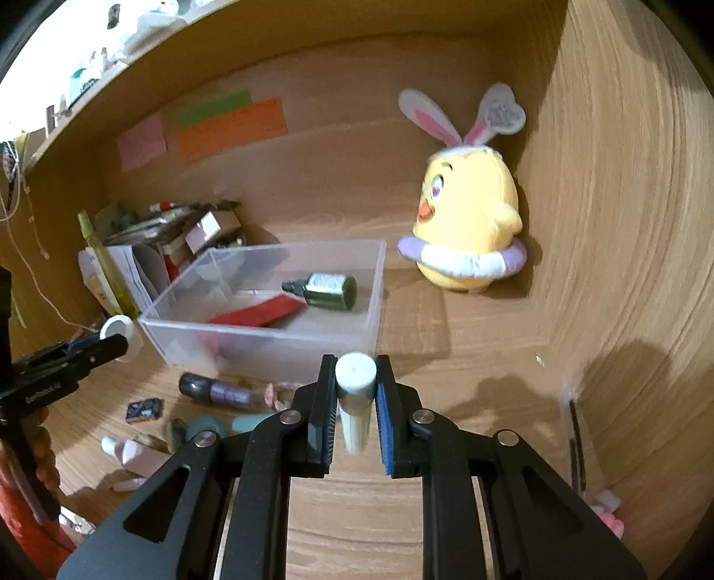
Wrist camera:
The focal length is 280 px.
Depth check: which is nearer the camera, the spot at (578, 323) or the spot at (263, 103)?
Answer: the spot at (578, 323)
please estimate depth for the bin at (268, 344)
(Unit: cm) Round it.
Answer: 22 centimeters
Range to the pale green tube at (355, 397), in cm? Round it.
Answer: 11 centimeters
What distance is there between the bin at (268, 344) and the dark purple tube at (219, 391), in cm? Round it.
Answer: 8 centimeters
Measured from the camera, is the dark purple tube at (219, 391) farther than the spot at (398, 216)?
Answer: no
